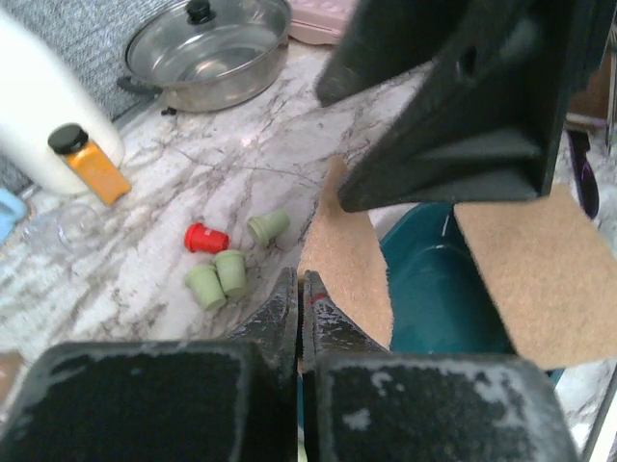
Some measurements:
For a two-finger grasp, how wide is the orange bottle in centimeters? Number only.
4.1

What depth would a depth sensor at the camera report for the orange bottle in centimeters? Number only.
43.6

